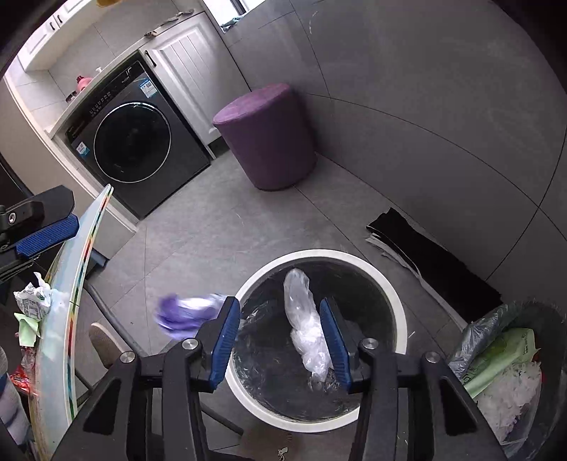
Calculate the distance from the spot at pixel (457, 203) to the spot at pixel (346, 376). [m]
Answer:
0.482 m
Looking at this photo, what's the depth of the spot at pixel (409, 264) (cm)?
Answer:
48.0 cm
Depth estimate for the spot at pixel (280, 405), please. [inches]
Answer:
9.3 in
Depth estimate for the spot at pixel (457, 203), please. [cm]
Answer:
35.0 cm
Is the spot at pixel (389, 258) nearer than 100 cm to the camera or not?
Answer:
yep
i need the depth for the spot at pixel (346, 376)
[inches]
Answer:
2.5 in
